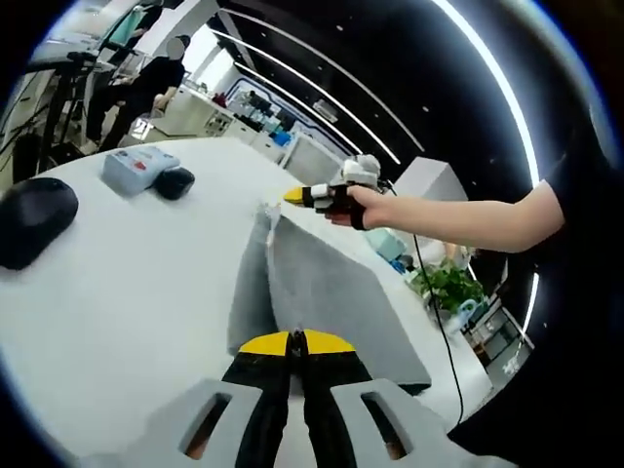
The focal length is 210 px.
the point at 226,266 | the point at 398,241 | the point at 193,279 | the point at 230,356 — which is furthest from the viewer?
the point at 398,241

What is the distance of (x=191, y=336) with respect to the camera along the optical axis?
117 mm

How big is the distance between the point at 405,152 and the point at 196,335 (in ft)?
17.656

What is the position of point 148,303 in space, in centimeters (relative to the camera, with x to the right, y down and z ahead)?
(-10.9, 4.7, 11.0)

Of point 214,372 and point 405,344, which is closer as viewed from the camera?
point 214,372

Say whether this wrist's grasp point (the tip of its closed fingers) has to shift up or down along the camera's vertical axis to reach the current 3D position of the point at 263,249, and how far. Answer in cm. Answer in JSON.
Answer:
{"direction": "up", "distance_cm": 3.4}

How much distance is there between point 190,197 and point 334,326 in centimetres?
25.9

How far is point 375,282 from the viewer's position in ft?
1.794

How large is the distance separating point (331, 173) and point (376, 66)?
2629mm

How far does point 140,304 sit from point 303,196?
327mm

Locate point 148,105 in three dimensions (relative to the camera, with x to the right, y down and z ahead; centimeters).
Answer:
(-127.3, -108.2, 106.9)

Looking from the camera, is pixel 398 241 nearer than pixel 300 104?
Yes

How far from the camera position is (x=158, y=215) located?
0.181m

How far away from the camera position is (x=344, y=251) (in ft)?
1.932

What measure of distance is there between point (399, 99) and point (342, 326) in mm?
3822

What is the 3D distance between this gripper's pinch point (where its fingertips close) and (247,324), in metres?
0.065

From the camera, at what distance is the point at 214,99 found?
2.804 meters

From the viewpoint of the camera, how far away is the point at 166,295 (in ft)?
0.415

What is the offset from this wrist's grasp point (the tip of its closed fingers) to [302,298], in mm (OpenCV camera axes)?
(1, 26, 127)

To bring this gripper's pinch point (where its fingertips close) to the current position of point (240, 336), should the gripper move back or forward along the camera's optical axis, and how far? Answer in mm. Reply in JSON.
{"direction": "forward", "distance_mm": 23}

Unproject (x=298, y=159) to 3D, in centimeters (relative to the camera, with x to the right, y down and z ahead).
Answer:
(-3.3, -53.7, 135.8)

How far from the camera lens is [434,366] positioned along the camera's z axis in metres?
0.347

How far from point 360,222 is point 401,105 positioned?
3723mm

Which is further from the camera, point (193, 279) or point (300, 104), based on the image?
point (300, 104)

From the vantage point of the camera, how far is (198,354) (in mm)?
110

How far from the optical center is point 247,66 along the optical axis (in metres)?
4.540

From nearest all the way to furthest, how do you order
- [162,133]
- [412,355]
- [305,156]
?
1. [412,355]
2. [305,156]
3. [162,133]
